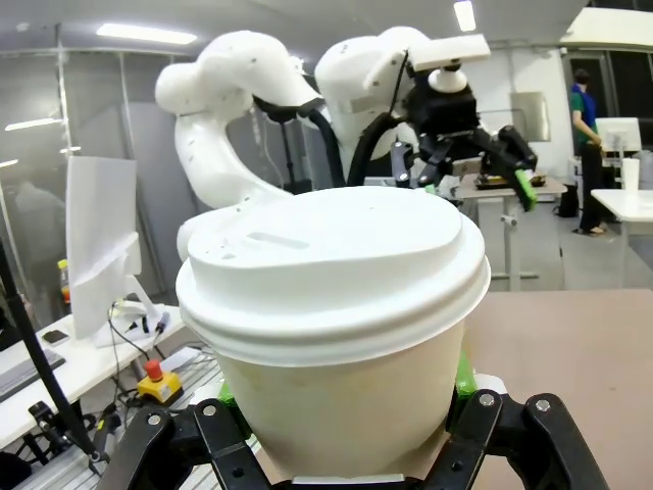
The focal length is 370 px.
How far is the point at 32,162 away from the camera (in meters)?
1.986

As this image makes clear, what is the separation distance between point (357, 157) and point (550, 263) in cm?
322.9

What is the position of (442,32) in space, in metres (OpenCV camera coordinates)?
(1.584, -3.027, 4.276)

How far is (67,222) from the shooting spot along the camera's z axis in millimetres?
569

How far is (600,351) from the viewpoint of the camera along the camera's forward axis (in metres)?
0.435

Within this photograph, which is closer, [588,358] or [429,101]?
[429,101]

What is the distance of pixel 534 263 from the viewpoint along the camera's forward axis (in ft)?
9.956

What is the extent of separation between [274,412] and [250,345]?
0.024 metres

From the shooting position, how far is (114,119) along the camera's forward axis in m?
2.763

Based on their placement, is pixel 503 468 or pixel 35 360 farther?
pixel 35 360

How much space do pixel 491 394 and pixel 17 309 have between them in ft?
1.762

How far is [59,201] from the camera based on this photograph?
2234mm

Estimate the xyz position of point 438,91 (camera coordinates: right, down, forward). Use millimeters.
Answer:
(114, -166, 343)

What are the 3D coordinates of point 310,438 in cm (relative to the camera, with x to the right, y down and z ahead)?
(-0.4, 4.7, 8.7)

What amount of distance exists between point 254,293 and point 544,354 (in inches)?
21.50

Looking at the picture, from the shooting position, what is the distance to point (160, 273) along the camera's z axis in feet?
11.368

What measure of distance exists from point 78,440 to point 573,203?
5.428 metres

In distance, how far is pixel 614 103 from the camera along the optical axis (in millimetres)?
4252

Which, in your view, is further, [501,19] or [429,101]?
[501,19]

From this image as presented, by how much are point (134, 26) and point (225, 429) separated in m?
3.378

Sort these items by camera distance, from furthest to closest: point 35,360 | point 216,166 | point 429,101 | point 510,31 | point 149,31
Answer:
point 510,31 > point 149,31 > point 216,166 > point 35,360 > point 429,101

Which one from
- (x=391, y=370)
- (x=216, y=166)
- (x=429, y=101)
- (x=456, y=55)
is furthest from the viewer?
(x=216, y=166)

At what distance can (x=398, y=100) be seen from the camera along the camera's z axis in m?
0.405
